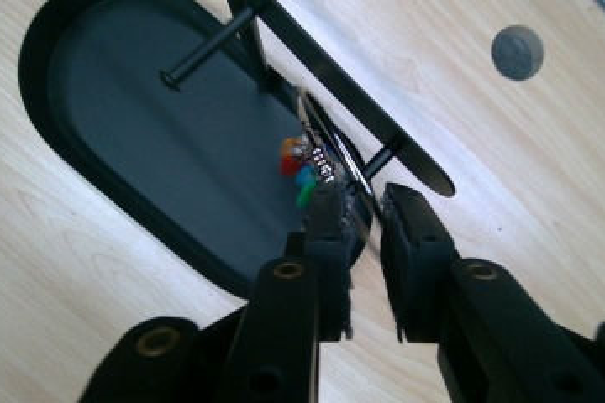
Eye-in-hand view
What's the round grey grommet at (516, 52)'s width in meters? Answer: 0.049 meters
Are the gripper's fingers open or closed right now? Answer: The gripper is partly open, with a gap between its fingers.
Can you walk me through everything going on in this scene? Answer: A black oval tray-like stand with dark bars sits on a pale wood-grain surface, and thin loops with colourful pieces hang from one of its bars. Two black gripper fingers reach in from the bottom of the view, close to the loops. A round grey disc or recess is visible in the surface at the upper right.
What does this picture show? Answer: It shows a black gripper reaching toward thin loops with colourful pieces hanging on a black stand with an oval tray, on a light wood-grain surface.
